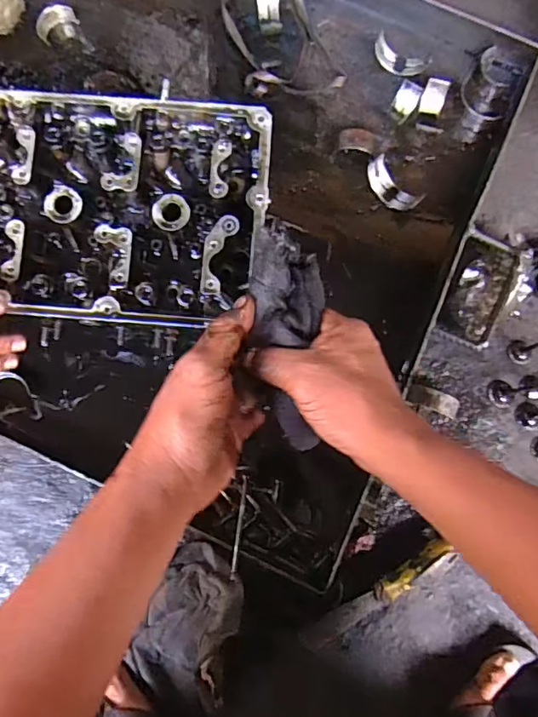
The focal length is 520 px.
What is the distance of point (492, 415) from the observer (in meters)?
0.603

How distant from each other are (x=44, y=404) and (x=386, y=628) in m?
0.461

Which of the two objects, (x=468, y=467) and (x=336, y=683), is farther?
(x=336, y=683)

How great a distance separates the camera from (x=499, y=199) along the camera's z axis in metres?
0.642

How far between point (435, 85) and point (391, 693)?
70.4cm

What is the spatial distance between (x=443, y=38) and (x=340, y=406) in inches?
23.24

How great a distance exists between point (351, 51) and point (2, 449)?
65.0cm

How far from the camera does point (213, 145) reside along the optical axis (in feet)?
1.657

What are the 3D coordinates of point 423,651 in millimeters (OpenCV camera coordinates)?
(168, 319, 562)

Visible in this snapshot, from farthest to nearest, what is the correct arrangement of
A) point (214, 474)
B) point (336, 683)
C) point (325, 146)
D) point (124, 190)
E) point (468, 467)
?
1. point (325, 146)
2. point (336, 683)
3. point (124, 190)
4. point (214, 474)
5. point (468, 467)

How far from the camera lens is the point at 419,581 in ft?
1.883

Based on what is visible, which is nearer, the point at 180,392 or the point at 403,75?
the point at 180,392

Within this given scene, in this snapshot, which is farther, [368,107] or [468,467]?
[368,107]

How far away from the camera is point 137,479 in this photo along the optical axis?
0.272m

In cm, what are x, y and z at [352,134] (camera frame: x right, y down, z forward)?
(10.0, -26.8, 61.9)

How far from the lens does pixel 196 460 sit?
0.931ft

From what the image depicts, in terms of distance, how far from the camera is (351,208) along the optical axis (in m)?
0.632

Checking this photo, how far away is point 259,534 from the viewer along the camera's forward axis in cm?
56.1

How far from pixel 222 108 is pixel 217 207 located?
0.094 meters

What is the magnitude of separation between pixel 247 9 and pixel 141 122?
0.287 metres

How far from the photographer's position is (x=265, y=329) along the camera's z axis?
0.337m

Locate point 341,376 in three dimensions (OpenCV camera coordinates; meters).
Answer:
(0.043, 0.011, 0.304)

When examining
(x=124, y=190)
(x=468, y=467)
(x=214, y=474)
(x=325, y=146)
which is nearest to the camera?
(x=468, y=467)
